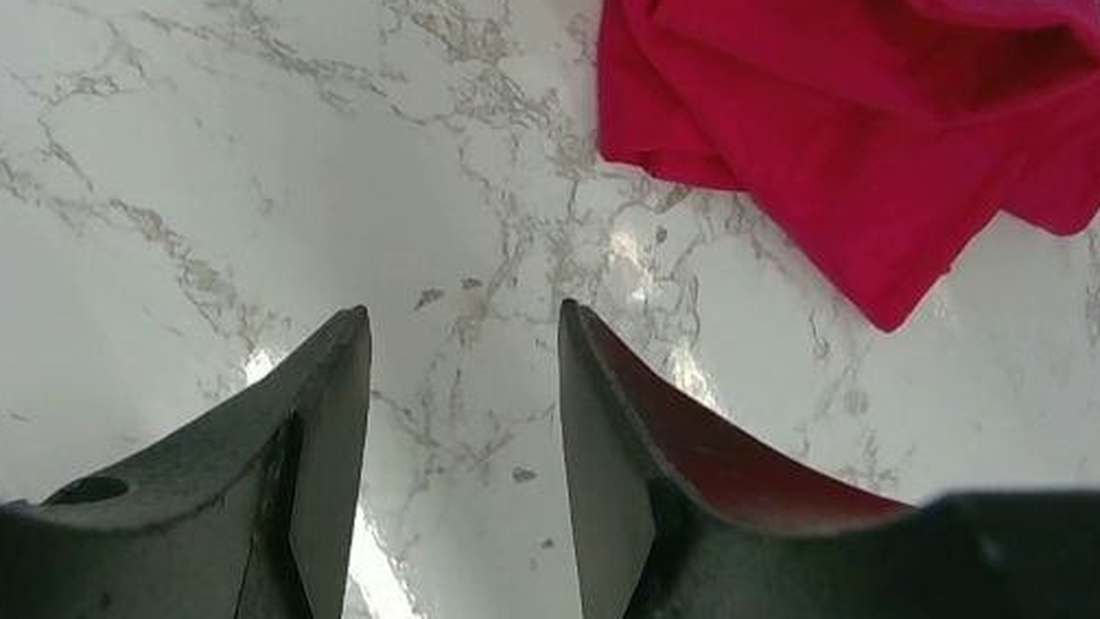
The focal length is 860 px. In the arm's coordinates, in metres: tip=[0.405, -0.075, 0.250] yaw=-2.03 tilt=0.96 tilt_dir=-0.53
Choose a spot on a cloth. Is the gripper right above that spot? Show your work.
Cloth: at (897, 90)
Spot straight below the gripper: (409, 301)
Error right in the image ~ 0.191 m
Error up in the image ~ 0.083 m
Image right, in the arm's axes = (cos(yaw), sin(yaw)) = (cos(-2.03), sin(-2.03)) = (-0.443, -0.896)
Image up, in the arm's axes = (-sin(yaw), cos(yaw)) = (0.896, -0.443)
Move = error right * image right + error up * image up = 0.191 * (-0.443, -0.896) + 0.083 * (0.896, -0.443) = (-0.010, -0.208) m
Goal = tip + move = (0.405, -0.075) + (-0.010, -0.208) = (0.395, -0.283) m
Length of the move = sqrt((-0.010)**2 + (-0.208)**2) = 0.208 m
Lined up (within 0.02 m)? 0.208 >= 0.02, so no
